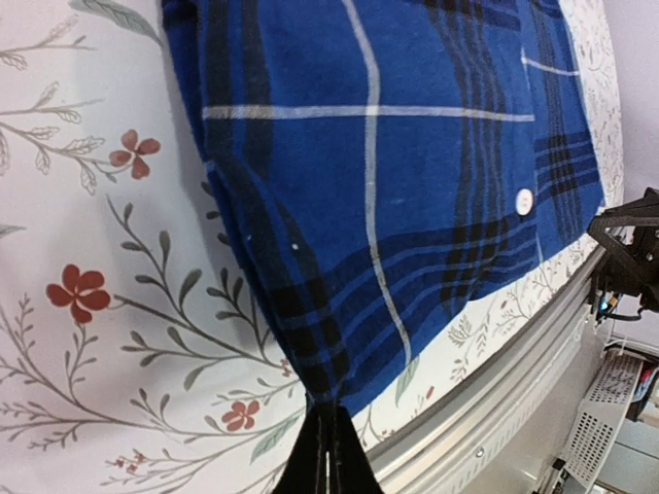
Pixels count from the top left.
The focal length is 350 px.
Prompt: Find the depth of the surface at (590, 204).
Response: 8.4 in

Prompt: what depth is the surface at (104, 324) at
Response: 3.7 in

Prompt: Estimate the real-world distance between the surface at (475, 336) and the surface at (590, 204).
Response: 5.4 in

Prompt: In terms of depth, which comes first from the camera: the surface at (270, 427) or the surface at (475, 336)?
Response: the surface at (270, 427)

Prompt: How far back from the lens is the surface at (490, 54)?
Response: 5.3 in

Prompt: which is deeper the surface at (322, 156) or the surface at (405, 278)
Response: the surface at (405, 278)

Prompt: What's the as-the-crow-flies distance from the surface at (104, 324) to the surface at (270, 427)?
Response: 3.2 in

